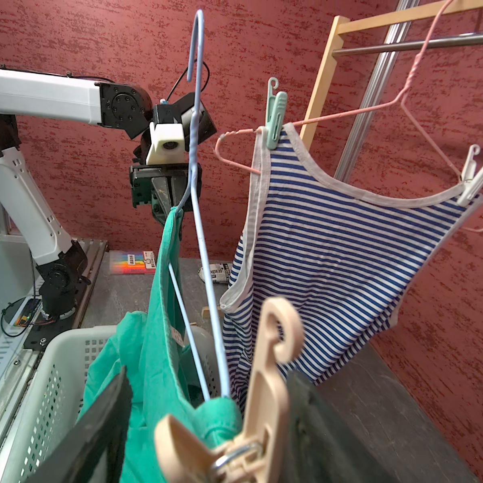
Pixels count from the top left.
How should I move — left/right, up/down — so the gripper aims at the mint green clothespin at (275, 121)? 7.8 cm right and 5.9 cm up, roughly.
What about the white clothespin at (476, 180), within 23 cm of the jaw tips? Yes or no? no
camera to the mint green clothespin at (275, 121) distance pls Maybe 31.1 cm.
